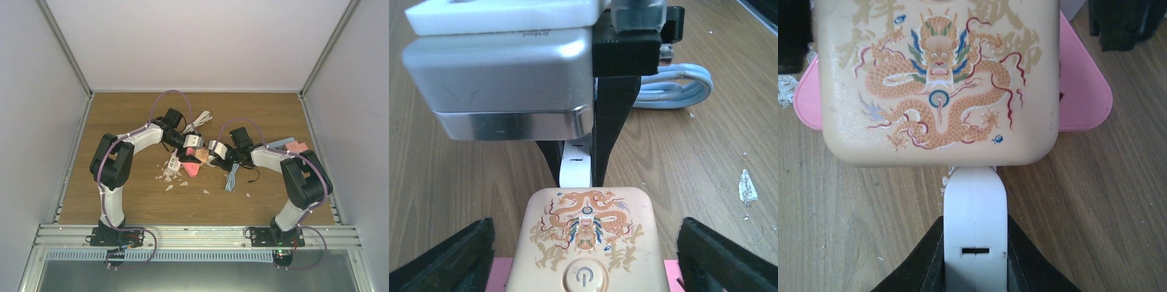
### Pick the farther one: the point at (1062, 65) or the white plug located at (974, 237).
point at (1062, 65)

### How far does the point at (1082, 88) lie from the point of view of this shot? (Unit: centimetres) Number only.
11.4

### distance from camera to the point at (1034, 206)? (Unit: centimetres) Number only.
13.0

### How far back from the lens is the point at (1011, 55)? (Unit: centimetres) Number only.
5.2

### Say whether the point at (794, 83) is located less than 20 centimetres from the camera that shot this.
Yes.

